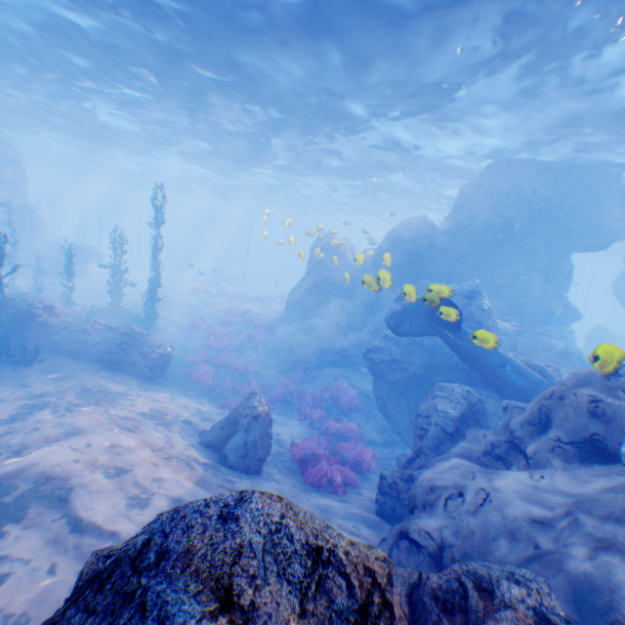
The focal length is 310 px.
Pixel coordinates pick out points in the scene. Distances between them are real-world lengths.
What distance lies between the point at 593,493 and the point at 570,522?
0.54 metres

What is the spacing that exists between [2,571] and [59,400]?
19.6ft

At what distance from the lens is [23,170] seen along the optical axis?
25.5 meters

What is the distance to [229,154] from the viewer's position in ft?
89.1

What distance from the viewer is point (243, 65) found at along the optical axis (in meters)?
13.7

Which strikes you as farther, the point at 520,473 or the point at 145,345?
the point at 145,345

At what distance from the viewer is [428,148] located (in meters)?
19.3

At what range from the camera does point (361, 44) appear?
11234mm

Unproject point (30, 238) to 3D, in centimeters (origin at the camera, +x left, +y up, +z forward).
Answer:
(2444, 640, 2711)

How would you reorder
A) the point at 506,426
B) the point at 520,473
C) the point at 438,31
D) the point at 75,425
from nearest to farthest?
the point at 520,473 → the point at 75,425 → the point at 506,426 → the point at 438,31

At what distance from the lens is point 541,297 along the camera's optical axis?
19609mm

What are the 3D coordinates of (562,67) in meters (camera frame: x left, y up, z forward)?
(-8.65, 8.48, 10.83)

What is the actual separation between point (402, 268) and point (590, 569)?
16.9 m

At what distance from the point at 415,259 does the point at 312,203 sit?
28.6m

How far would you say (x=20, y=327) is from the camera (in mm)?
12062

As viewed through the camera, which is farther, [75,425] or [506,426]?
[506,426]

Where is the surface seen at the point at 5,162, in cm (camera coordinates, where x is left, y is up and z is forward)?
(2362, 1153, 2403)

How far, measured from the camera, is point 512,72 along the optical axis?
37.6ft

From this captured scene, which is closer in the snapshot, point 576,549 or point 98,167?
point 576,549

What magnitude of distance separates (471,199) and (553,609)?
20550mm

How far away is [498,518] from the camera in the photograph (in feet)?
14.9

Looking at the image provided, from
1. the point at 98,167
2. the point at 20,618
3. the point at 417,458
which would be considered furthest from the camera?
the point at 98,167

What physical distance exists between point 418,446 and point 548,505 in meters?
3.94
